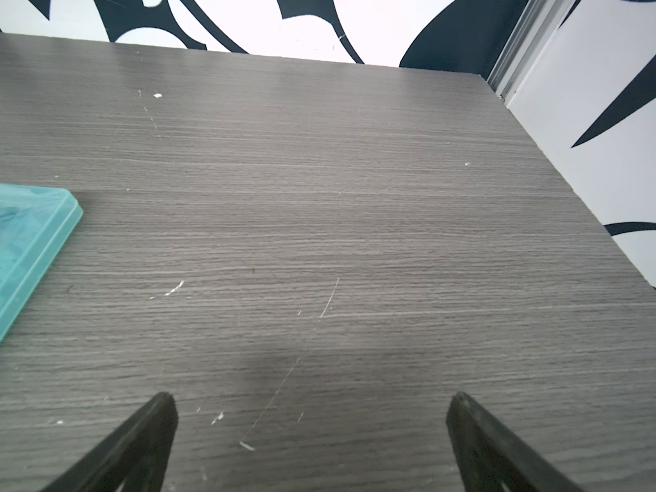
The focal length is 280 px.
side-to-side offset of the light-blue plastic ruler-set tray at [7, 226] from fingertips
Measure in meters. Positive means right.

-0.198

How far is the light-blue plastic ruler-set tray in front of your fingers, counting only the direction they point, in meters?

0.096

In the wrist camera, up or down from the end effector centerline, how far is the light-blue plastic ruler-set tray, in meters? Use signs: + is down.

-0.022

